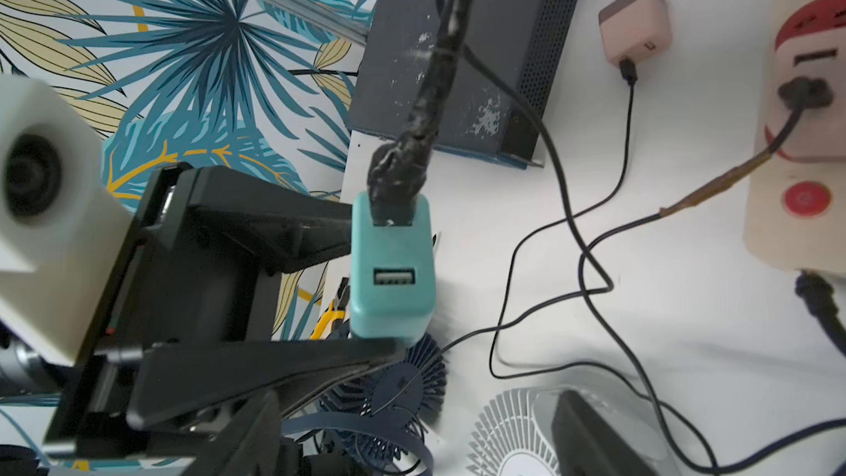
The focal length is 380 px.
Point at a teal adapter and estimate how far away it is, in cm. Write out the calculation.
Position in the image: (392, 271)
Opposite edges: (351, 267), (434, 269)
Span in pixels = sqrt((434 - 351)^2 + (269 - 267)^2) = 83 px
Physical span ≈ 2.5 cm
Depth = focal length * physical span / span in pixels = 380 * 2.5 / 83 = 11.4 cm
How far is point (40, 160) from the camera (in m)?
0.09
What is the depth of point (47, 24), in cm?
61.4
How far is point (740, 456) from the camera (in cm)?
20.5
